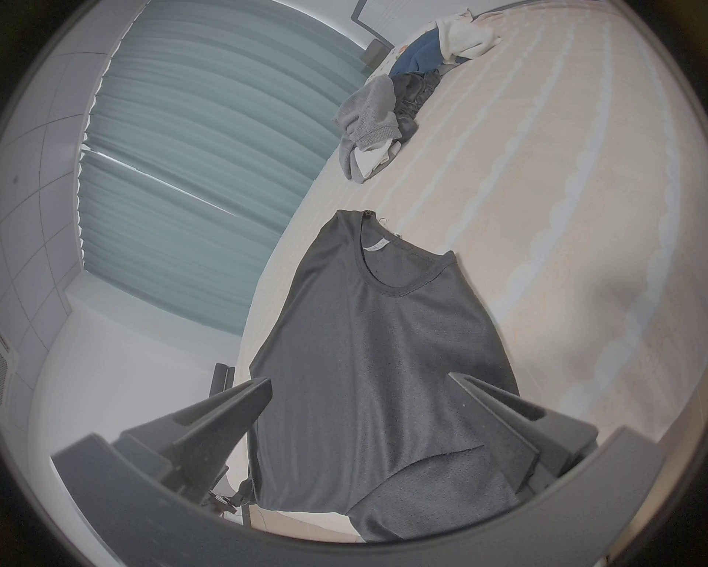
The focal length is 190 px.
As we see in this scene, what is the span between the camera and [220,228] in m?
1.502

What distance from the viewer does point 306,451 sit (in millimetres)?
207

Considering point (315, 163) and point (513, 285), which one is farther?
point (315, 163)

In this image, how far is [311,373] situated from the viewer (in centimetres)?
27.0

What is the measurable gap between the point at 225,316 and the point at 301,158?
2.061 metres

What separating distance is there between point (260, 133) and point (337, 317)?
63.49 inches

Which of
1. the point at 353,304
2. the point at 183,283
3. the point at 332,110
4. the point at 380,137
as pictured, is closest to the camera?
the point at 353,304

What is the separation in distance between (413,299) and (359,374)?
0.097m

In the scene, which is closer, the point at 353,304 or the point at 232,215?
the point at 353,304

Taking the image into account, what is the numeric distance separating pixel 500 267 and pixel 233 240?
198.7 cm

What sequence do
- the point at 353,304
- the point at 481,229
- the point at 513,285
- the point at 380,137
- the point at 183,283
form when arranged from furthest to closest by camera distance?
the point at 183,283
the point at 380,137
the point at 353,304
the point at 481,229
the point at 513,285

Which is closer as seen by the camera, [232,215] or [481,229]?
[481,229]

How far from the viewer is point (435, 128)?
0.247 meters

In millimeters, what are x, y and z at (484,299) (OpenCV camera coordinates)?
(95, 12, 122)

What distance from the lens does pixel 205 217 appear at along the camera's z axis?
139.4 cm

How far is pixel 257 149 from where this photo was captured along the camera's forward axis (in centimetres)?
119.3

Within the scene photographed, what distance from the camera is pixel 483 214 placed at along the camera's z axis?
5.60 inches

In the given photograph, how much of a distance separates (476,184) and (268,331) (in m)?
0.638

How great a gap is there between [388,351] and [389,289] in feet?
0.210

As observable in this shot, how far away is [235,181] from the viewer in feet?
4.268

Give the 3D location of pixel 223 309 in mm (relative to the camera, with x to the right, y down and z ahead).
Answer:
(-1613, 313, 2080)

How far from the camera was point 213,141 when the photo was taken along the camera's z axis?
1.043 m

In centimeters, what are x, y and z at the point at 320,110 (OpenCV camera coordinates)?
(-25.4, -130.9, 112.7)
